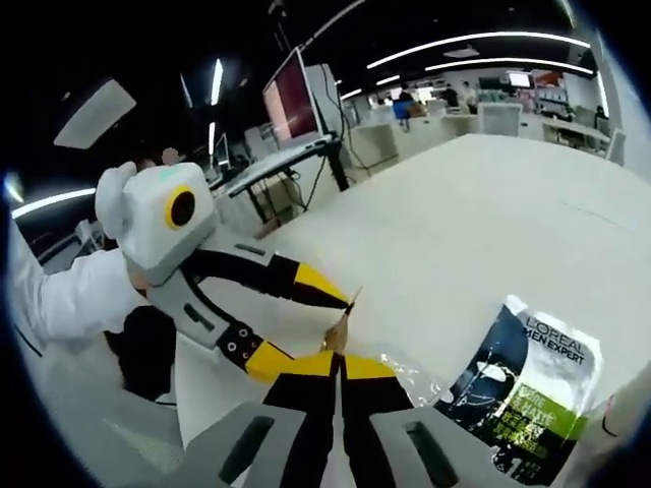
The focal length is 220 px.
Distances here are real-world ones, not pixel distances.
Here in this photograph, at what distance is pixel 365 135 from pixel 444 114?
160.0 centimetres

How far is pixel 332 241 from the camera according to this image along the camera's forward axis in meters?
0.317

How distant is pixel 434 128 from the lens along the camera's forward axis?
74.54 inches

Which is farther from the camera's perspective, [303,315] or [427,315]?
[303,315]

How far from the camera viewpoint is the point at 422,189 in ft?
1.197

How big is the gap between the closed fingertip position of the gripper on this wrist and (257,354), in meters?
0.061

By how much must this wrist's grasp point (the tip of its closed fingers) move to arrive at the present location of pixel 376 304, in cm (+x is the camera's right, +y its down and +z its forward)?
(2.4, -0.9, 6.5)

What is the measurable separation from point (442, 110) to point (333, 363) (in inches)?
117.08

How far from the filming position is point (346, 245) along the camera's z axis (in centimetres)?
29.5

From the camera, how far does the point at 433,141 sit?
200.7cm

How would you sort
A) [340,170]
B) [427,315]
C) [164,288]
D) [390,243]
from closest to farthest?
[164,288] → [427,315] → [390,243] → [340,170]

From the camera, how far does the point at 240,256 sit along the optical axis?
6.14 inches

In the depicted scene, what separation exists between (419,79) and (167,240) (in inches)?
221.91

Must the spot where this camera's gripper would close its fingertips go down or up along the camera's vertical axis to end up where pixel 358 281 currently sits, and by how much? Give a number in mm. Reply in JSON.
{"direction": "up", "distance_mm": 26}

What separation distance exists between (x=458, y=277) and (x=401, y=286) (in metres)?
0.057

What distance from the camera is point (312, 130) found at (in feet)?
1.463

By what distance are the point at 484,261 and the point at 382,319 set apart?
0.120 m

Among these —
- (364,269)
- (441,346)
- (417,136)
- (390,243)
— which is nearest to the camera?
(441,346)

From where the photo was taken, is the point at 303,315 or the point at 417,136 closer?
the point at 303,315

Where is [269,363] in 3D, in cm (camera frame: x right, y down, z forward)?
(-4.0, 6.3, 10.7)

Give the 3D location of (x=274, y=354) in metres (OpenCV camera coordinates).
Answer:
(-0.037, 0.058, 0.111)

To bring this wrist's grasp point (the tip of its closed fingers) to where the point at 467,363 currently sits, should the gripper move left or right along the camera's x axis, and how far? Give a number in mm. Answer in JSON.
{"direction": "right", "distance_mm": 78}

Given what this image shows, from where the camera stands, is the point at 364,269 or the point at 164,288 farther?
the point at 364,269

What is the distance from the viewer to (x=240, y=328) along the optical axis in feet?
0.380

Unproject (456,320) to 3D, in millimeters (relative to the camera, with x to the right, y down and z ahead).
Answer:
(93, 53, 147)

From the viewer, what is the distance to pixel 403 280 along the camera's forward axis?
0.677 ft

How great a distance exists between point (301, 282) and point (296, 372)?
83mm
